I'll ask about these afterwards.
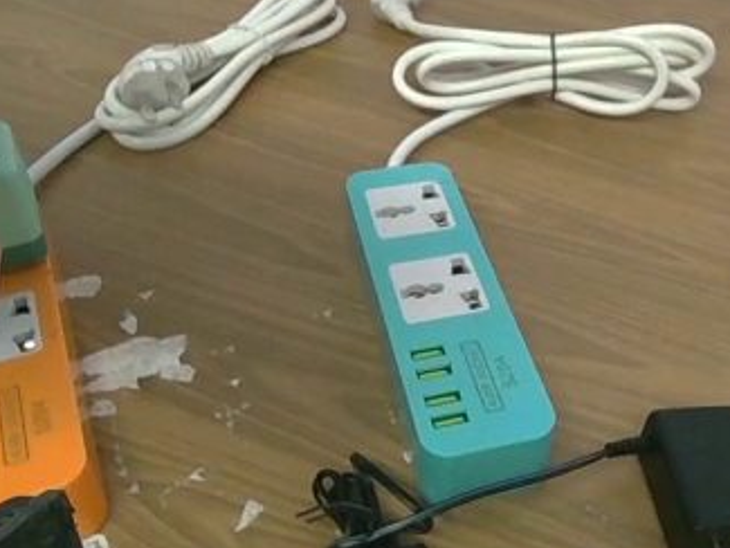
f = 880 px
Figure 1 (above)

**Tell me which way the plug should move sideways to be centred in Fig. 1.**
left

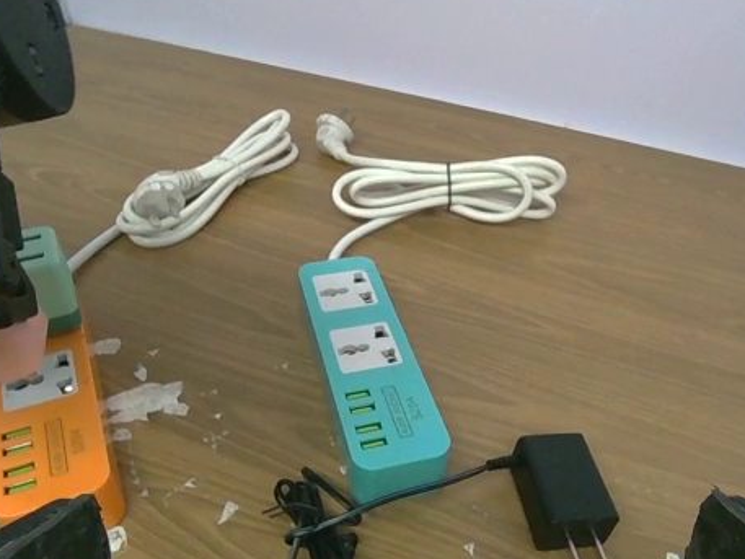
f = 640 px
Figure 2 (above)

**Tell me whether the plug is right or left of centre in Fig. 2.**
right

